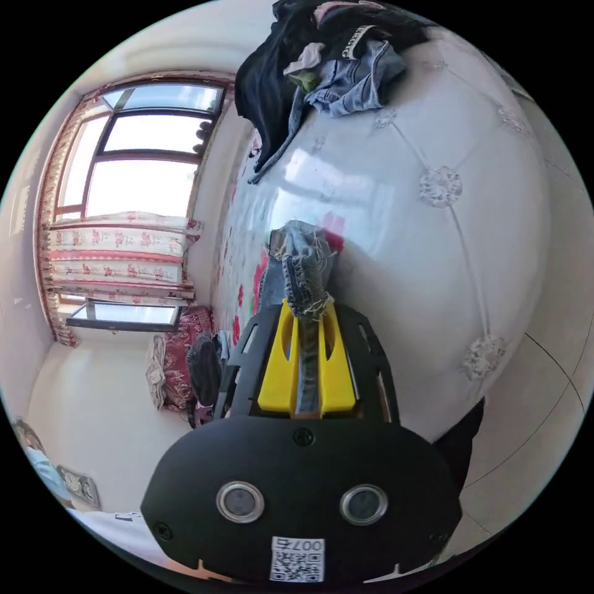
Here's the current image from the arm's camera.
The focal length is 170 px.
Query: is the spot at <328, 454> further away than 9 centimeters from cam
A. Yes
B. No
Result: B.
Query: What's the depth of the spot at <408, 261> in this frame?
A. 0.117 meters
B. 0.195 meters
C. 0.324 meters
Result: A.
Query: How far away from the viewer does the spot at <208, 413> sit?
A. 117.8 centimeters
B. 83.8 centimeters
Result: A.
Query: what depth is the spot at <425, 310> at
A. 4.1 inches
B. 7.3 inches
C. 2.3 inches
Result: A.
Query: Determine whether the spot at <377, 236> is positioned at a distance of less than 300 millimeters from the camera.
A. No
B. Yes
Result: B.
